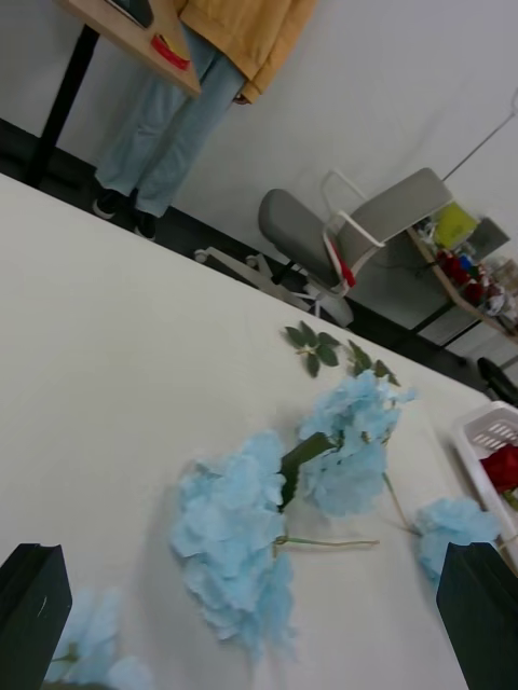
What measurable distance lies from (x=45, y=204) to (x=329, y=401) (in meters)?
0.414

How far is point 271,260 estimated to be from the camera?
8.486ft

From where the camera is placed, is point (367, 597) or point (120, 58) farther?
point (120, 58)

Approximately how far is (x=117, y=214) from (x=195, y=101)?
58.8 cm

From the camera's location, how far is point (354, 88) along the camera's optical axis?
1.925 m

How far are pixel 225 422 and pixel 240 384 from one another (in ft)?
0.224

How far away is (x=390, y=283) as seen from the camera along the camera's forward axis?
2965 mm

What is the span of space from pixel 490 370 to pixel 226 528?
2.578 metres

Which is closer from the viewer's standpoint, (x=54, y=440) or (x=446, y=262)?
(x=54, y=440)

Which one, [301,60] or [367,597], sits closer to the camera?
[367,597]

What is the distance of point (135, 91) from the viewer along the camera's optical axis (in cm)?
174.9

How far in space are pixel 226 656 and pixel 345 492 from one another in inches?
7.47

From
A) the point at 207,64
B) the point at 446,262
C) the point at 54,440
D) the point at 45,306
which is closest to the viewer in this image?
the point at 54,440

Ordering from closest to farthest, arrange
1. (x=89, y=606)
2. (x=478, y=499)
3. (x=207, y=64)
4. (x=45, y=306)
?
(x=89, y=606) < (x=45, y=306) < (x=478, y=499) < (x=207, y=64)

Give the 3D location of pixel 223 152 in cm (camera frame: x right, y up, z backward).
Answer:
(-15.8, 93.5, -204.0)

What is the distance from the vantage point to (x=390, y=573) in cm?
48.8

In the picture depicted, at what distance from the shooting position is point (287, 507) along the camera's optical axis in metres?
0.450

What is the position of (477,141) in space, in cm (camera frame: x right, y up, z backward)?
(117.2, 108.3, -222.2)

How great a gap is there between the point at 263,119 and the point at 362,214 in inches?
24.99

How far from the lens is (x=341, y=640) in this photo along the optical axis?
0.390 m

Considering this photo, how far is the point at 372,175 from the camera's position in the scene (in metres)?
2.277

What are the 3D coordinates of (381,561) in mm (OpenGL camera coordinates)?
(146, -253, -491)

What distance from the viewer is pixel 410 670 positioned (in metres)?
0.421
